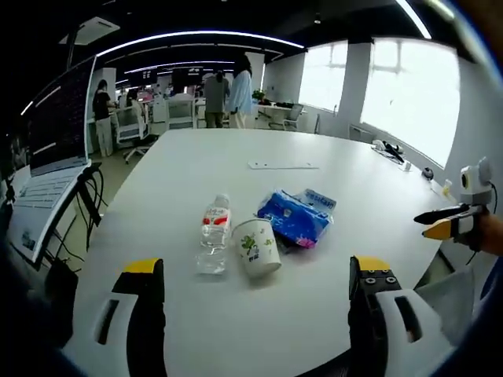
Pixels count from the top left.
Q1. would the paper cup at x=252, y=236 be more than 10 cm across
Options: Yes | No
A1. No

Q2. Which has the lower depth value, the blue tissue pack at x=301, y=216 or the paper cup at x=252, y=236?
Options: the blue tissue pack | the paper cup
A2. the paper cup

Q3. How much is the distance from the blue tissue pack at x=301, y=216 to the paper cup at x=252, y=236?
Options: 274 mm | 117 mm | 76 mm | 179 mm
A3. 117 mm

